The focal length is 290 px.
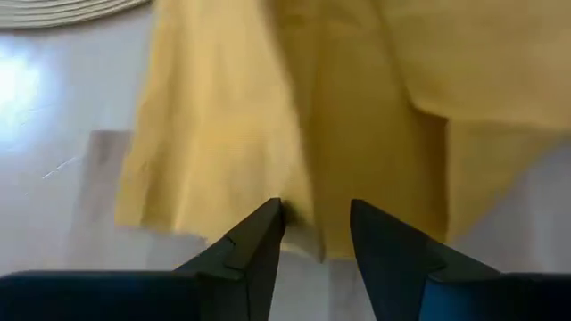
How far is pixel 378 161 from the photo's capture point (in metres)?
0.136

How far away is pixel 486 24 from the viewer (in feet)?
0.490

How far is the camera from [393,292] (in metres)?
0.072

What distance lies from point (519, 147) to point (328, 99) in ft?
0.301

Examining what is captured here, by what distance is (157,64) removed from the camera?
0.518ft

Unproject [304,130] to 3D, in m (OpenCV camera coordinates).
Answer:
(0.008, -0.015, 0.137)

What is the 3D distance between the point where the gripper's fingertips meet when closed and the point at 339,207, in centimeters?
2.6

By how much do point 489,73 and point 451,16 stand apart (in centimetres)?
3.7

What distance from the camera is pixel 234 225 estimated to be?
13.3 centimetres

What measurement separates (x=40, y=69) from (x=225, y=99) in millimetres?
121

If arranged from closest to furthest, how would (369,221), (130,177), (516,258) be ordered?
(369,221)
(516,258)
(130,177)

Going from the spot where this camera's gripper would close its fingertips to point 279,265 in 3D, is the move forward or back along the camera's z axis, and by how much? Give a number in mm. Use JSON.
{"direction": "forward", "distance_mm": 26}

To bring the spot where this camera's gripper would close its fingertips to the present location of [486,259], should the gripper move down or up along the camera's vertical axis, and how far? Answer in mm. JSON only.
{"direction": "down", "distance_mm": 23}

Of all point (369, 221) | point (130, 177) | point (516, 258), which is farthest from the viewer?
point (130, 177)

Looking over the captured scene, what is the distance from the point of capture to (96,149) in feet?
0.512

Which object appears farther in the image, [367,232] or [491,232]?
[491,232]

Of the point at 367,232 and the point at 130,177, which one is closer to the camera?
the point at 367,232

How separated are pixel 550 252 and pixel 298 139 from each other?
0.400 ft

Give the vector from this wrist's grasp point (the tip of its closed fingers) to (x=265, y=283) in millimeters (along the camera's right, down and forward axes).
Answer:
(-16, 12, -34)

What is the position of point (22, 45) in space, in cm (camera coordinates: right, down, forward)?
(-16.2, -7.3, 17.6)

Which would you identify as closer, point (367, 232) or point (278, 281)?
point (367, 232)

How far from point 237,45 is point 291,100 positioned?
0.043 m

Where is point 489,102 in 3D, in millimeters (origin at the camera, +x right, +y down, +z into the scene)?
(97, -29, 138)

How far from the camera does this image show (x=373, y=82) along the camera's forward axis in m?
0.146

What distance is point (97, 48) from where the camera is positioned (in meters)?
0.170

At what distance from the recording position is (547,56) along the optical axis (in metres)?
0.142

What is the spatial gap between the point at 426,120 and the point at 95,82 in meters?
0.182
